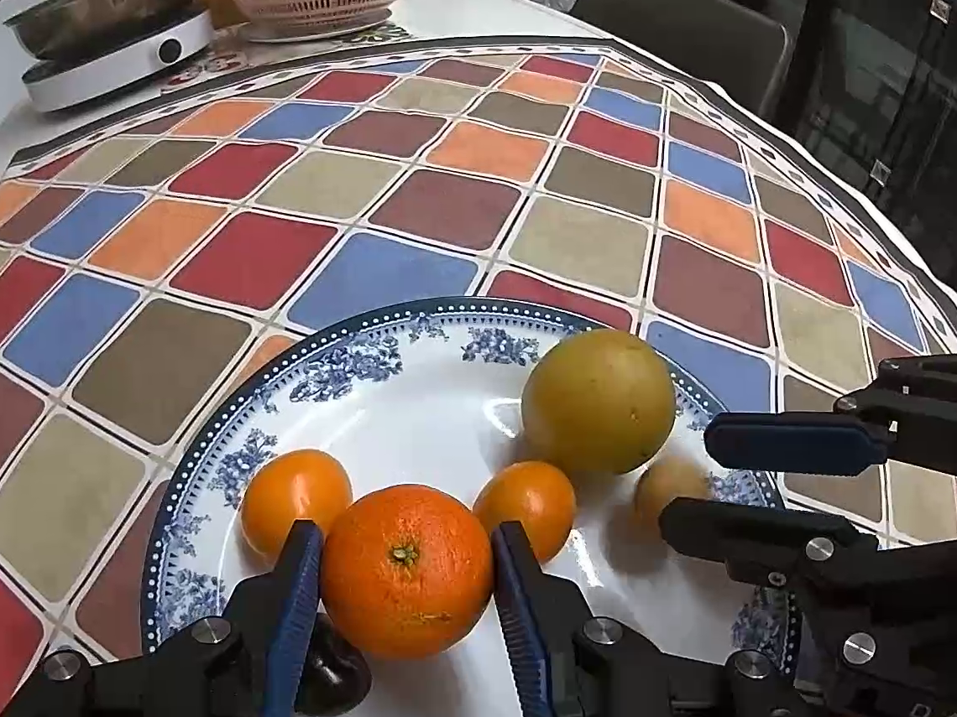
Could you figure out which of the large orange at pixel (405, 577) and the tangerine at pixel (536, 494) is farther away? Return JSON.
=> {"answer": "tangerine"}
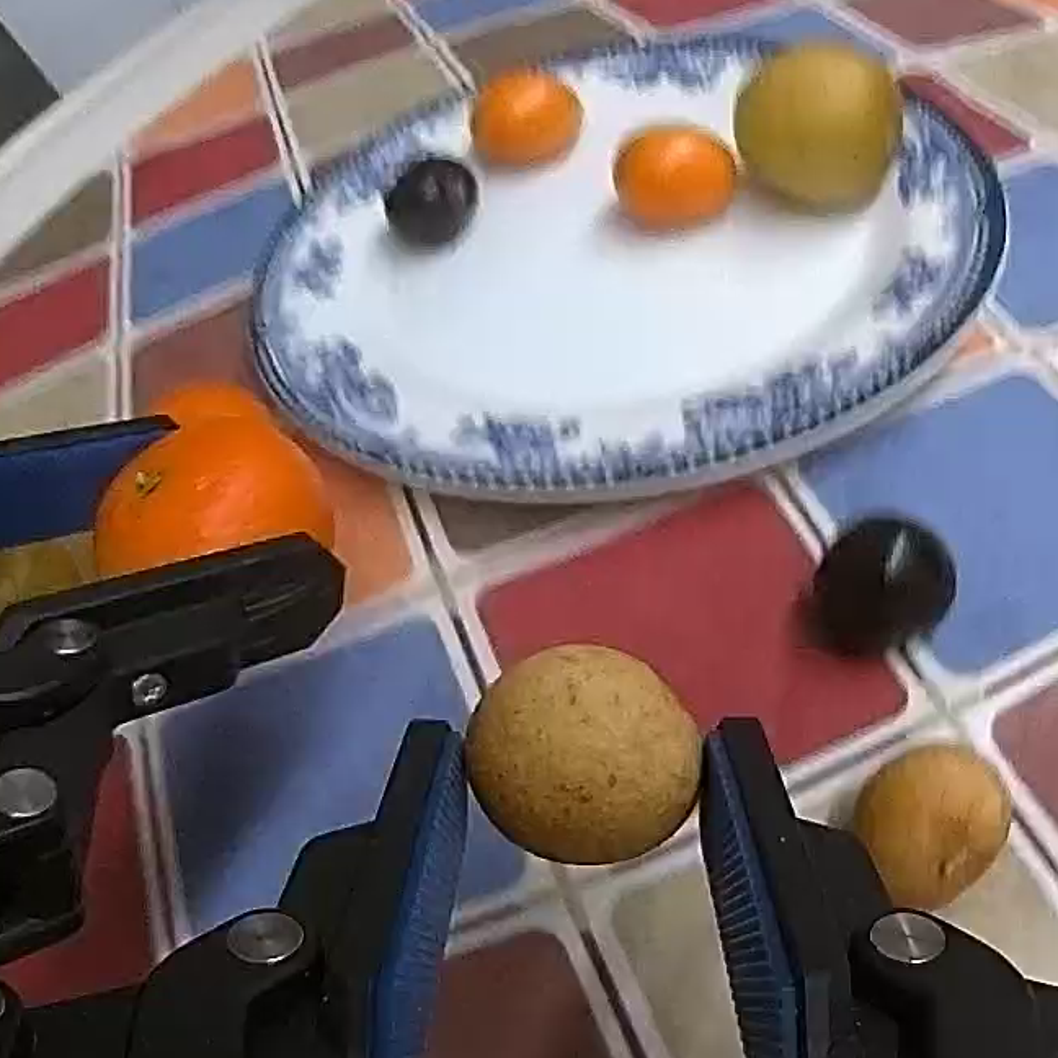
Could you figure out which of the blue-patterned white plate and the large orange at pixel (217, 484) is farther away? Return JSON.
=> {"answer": "blue-patterned white plate"}
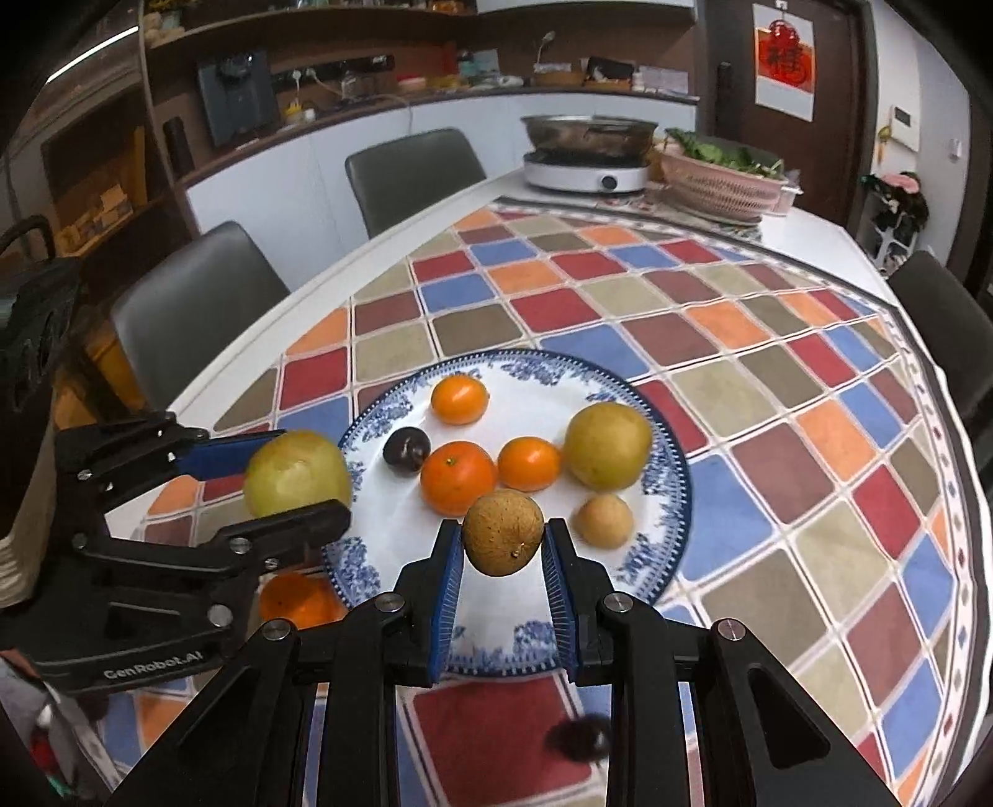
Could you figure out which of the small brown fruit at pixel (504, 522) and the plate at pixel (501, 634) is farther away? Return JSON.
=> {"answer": "plate"}
